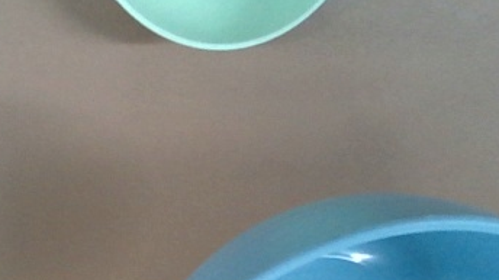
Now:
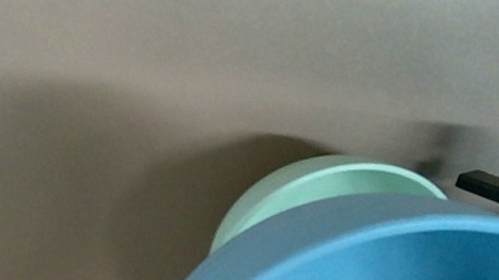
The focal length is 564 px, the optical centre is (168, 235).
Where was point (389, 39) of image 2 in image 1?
out of view
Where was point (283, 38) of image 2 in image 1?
[493, 175]
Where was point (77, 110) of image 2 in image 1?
hidden
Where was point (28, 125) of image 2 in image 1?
hidden
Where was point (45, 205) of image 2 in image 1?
out of view
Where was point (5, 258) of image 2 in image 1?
out of view
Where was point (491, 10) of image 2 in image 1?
out of view
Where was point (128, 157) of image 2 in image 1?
hidden
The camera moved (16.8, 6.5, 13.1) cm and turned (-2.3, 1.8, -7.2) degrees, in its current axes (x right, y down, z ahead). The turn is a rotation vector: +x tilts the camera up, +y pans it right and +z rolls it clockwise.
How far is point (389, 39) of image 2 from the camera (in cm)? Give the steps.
Same point in image 1: out of view, so can't triangulate
Depth ≈ 27.8 cm
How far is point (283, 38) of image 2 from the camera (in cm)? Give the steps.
Same point in image 1: (493, 175)
Lens distortion: small
Corrected for the turn = (493, 175) rotated by (2.3, -1.8, 7.2) degrees = (477, 193)
Parallax in x = 477 - 283 = 194 px
Pixels from centre = 477 - 168 = 309 px
Depth = (focal length · move right - pixels from centre · move ahead) / parallax = (564 · 16.8 - 309 · 13.1) / 194 = (9475.2 - 4047.9) / 194 = 5427.3 / 194 = 28.0 cm
